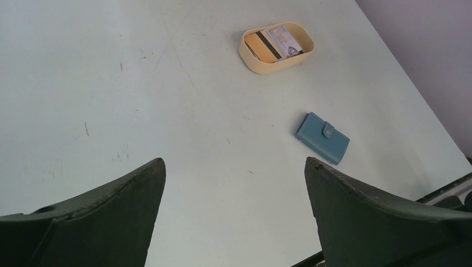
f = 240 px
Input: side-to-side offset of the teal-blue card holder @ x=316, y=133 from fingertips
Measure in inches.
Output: 6.6 in to the right
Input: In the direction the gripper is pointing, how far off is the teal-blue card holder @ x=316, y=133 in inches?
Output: 9.2 in
